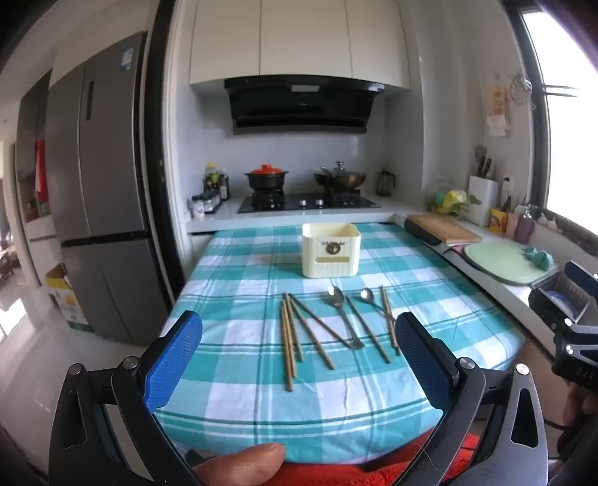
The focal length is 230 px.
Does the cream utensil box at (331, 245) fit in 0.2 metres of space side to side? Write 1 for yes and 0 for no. 1
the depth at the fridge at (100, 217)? 0.866 metres.
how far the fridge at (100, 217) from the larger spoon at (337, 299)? 1.196 metres.
